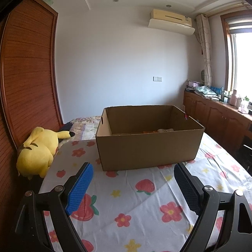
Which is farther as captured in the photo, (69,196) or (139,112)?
(139,112)

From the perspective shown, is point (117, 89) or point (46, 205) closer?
point (46, 205)

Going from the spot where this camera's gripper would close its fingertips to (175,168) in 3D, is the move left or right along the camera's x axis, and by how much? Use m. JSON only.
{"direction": "right", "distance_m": 0.038}

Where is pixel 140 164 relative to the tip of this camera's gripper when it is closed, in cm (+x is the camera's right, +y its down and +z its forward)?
(2.9, 5.6, 16.9)

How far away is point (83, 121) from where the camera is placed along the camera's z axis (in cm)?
119.5

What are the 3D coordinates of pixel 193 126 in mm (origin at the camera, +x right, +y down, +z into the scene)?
(206, -1, 327)

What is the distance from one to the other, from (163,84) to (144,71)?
388 mm

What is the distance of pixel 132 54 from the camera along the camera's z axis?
166.3 cm

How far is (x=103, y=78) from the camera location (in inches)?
70.83

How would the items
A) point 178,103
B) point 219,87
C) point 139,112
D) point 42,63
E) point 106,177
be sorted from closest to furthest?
point 106,177 → point 139,112 → point 42,63 → point 219,87 → point 178,103

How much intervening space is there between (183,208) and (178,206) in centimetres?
1.3

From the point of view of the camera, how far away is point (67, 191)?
2.65 inches

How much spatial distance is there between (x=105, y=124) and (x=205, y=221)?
0.366 m

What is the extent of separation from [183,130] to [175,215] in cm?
28.8

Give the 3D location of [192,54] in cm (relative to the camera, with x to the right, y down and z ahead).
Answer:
(118.3, -133.6, 165.1)

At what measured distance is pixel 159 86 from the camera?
190.8 cm

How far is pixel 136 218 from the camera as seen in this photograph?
180 millimetres

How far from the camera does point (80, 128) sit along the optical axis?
1.041 m

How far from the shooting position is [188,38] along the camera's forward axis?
1.515 meters

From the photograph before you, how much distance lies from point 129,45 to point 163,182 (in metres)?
1.955

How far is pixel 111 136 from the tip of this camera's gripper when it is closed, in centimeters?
13.1

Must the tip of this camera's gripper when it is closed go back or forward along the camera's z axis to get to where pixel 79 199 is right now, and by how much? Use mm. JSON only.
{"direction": "back", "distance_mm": 52}

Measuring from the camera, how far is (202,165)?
0.289m

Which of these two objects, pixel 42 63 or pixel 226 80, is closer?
pixel 42 63

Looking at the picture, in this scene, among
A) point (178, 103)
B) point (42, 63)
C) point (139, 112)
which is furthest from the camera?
point (178, 103)

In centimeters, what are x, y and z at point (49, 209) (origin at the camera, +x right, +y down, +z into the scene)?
(-4.8, 4.9, 4.8)

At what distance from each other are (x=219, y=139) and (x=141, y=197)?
1.484 m
